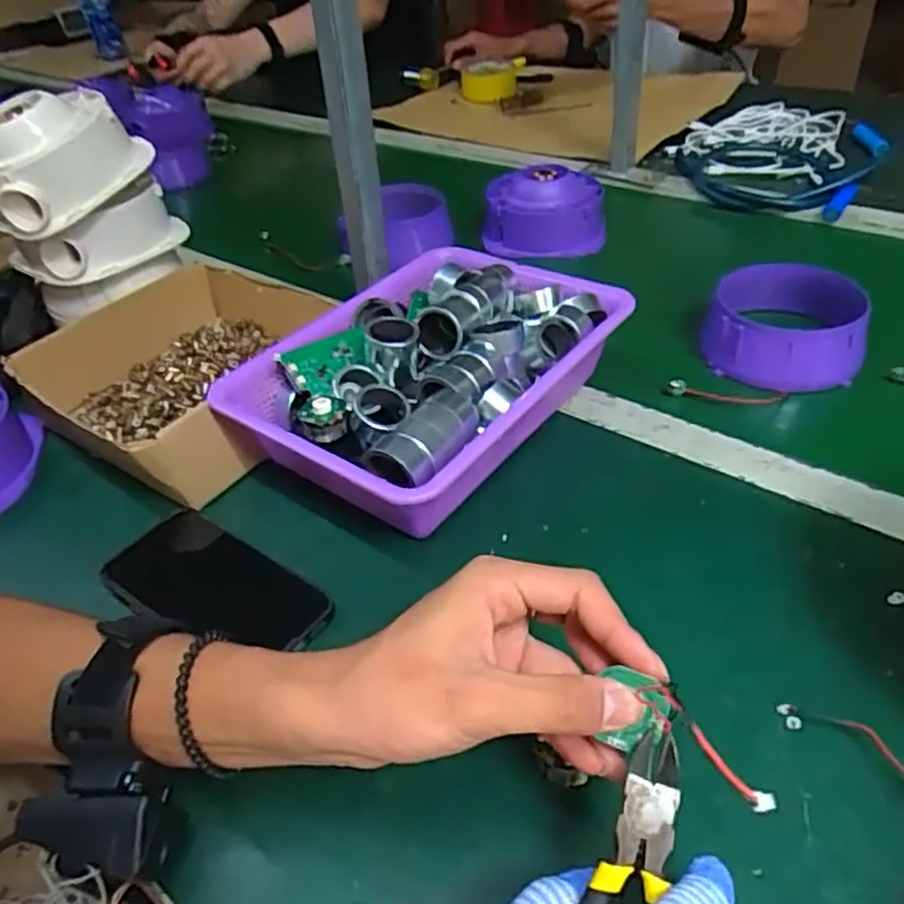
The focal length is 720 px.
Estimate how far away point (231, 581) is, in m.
0.44
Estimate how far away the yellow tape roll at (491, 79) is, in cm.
109.6
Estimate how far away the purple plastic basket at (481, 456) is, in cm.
53.0
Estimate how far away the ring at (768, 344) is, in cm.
59.3
